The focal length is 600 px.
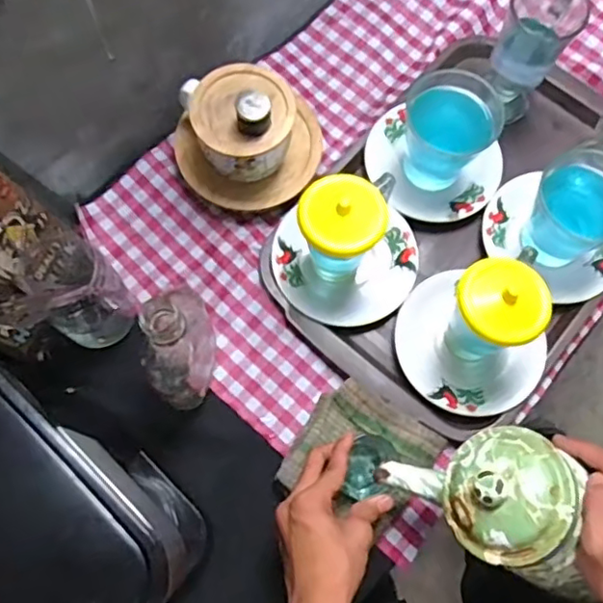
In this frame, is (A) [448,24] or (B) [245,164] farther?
(A) [448,24]

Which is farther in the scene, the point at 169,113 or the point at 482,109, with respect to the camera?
the point at 169,113

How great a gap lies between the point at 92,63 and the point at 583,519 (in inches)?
21.31

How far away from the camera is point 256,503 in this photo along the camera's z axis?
1.922 feet

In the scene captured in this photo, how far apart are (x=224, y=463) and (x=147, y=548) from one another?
253 millimetres

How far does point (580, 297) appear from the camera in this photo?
23.86 inches

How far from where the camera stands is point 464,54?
2.284 ft

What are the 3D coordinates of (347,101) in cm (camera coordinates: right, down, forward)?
(5.3, -23.0, 69.2)

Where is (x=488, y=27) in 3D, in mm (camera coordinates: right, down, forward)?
(218, -318, 697)

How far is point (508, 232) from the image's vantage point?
643 millimetres

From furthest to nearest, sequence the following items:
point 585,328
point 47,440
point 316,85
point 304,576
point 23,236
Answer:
point 316,85 → point 585,328 → point 23,236 → point 304,576 → point 47,440

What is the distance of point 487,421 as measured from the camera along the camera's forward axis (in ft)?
1.893

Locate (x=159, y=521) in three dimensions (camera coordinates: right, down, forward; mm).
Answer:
(-120, 186, 510)

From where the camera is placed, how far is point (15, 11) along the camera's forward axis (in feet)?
1.467

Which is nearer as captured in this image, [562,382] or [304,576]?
[304,576]

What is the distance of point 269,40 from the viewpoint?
2.343 feet

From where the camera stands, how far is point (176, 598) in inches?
19.89

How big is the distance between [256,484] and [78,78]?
41.5 cm

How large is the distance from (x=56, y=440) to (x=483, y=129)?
0.479 m

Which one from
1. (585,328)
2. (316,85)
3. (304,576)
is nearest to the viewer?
(304,576)

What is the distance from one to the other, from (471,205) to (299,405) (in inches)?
10.92

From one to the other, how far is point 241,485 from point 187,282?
0.692 feet

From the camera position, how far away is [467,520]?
432 mm
